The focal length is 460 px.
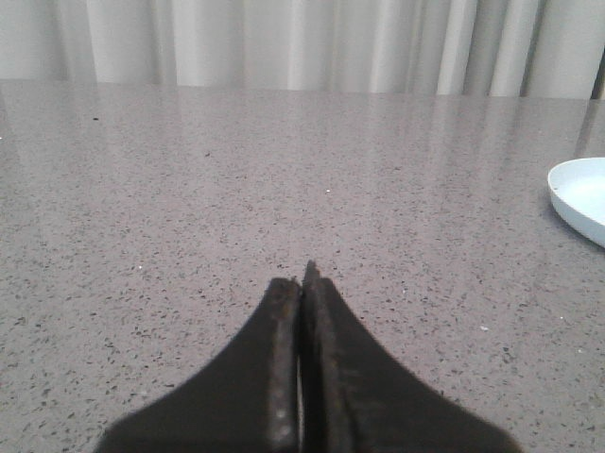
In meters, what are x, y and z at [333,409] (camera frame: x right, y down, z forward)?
(0.004, 0.031, 0.070)

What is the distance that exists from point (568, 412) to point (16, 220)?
0.337 m

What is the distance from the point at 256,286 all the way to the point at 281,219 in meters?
0.081

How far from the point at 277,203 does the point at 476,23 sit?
525 millimetres

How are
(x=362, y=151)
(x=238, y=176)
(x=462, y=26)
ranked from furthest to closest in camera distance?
(x=462, y=26) → (x=362, y=151) → (x=238, y=176)

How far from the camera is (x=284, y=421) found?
0.061m

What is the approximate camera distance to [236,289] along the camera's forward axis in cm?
25.5

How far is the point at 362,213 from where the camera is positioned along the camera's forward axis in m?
0.344

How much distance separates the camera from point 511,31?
702 mm

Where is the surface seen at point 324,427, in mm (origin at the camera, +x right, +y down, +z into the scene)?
(3, 35, 74)

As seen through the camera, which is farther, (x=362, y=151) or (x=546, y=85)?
(x=546, y=85)

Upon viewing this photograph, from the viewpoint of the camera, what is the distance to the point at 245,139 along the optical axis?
0.496 metres

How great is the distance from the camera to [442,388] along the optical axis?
0.198 metres

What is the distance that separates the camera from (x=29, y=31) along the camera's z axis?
69.2 cm

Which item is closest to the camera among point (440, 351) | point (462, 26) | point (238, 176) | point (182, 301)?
point (440, 351)

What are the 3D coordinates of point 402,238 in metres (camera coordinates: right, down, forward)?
(0.066, 0.022, 0.312)

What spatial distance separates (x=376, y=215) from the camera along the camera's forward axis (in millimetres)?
341

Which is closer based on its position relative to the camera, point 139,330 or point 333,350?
point 333,350

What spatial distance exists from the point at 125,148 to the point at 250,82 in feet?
1.073

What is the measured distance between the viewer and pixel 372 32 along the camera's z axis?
705 millimetres

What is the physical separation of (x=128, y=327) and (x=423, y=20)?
64.2cm

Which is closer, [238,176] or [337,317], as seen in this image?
[337,317]

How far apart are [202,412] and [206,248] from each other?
0.771 feet
